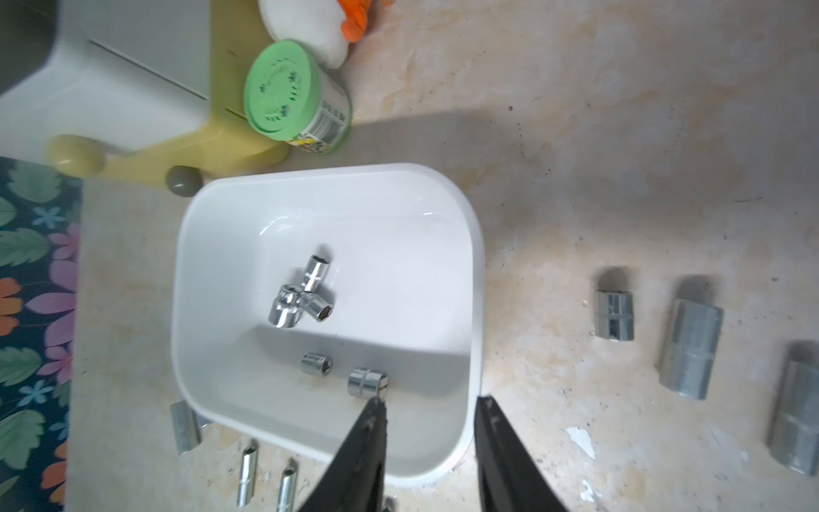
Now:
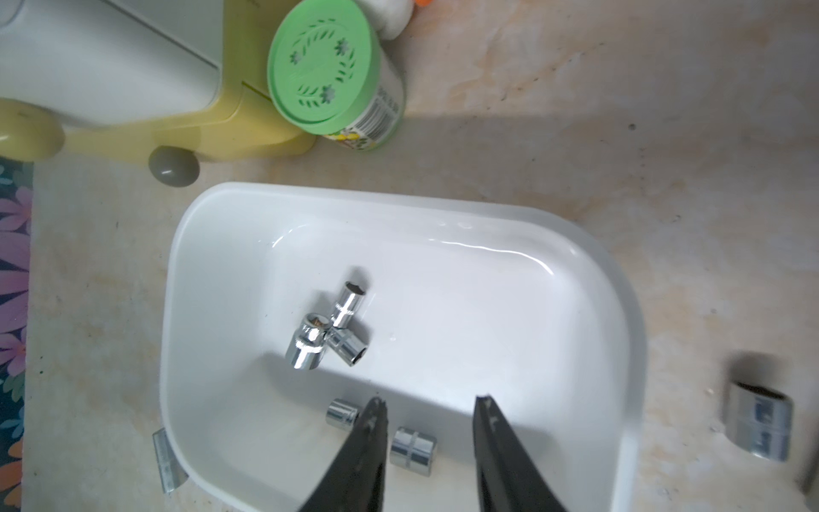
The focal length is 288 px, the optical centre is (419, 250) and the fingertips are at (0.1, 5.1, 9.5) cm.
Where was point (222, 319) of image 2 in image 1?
[219, 293]
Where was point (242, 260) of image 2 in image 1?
[235, 246]
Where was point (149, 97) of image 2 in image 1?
[162, 125]
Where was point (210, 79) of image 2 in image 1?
[202, 108]
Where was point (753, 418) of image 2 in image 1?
[607, 312]
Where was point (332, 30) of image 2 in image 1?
[286, 65]
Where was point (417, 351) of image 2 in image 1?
[370, 305]
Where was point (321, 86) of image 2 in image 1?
[281, 105]
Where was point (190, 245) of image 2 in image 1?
[193, 235]
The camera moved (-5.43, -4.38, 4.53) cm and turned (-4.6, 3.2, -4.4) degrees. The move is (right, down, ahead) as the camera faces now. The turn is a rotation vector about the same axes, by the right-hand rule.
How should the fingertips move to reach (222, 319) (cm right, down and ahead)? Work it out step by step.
Match in image 1: (219, 293)
Lens distortion: small
With the camera's turn undone = (219, 293) rotated by (4.6, -3.2, 4.4) degrees = (194, 254)
Disparity in y = 254 - 319 = -65 px
Pixels from centre = 254 - 250 = 4 px
Depth = (focal length * move down - pixels from centre * move ahead) / disparity = (288 * (-4.38) - 4 * 4.53) / (-65) = (-1261.44 - 18.12) / (-65) = -1279.56 / (-65) = 19.7 cm
Right of the camera ≈ -13.6 cm
Down from the camera ≈ 4.4 cm
Offset = (right, down, depth) - fingertips = (-13.6, 4.4, 19.7) - (0.1, 5.1, 9.5) = (-13.7, -0.7, 10.2) cm
Would closing now pinch that exact spot? no
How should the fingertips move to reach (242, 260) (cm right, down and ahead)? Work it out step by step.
Match in image 1: (235, 246)
Lens distortion: small
With the camera's turn undone = (235, 246) rotated by (4.6, -3.2, 4.4) degrees = (212, 207)
Disparity in y = 207 - 260 = -53 px
Pixels from centre = 207 - 250 = -43 px
Depth = (focal length * move down - pixels from centre * move ahead) / disparity = (288 * (-4.38) - (-43) * 4.53) / (-53) = (-1261.44 - (-194.79)) / (-53) = -1066.65 / (-53) = 20.1 cm
Right of the camera = (x - centre x) * depth / focal length = (242 - 419) * 20.1 / 288 = -12.4 cm
Down from the camera = (y - centre y) * depth / focal length = (260 - 250) * 20.1 / 288 = 0.7 cm
Offset = (right, down, depth) - fingertips = (-12.4, 0.7, 20.1) - (0.1, 5.1, 9.5) = (-12.5, -4.4, 10.6) cm
Would closing now pinch that exact spot? no
